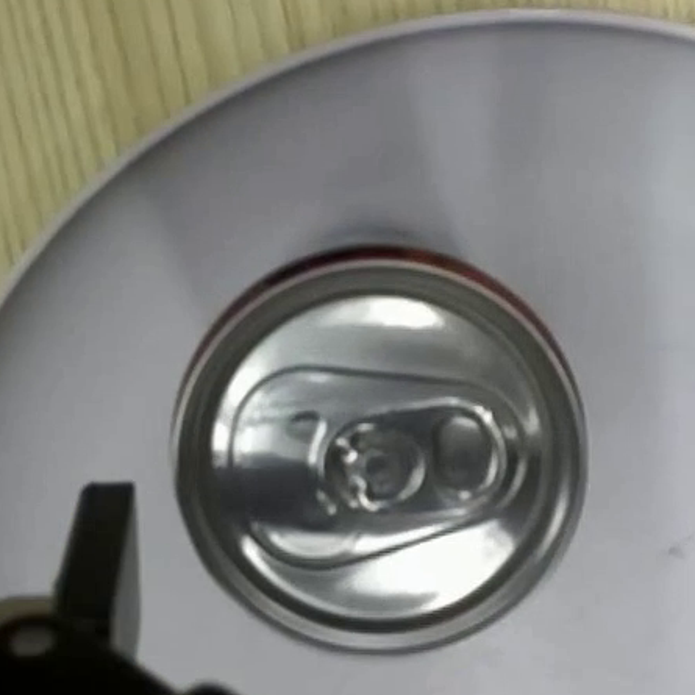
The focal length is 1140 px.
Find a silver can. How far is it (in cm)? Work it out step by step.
Pixel: (377, 427)
Edge pixels: (175, 449), (583, 449)
Apparent size = 583 - 175 = 408 px
Actual size: about 5.4 cm
Depth = focal length * actual size / apparent size = 1140 * 5.4 / 408 = 15.1 cm
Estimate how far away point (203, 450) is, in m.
0.154
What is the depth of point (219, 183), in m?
0.243
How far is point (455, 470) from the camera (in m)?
0.150
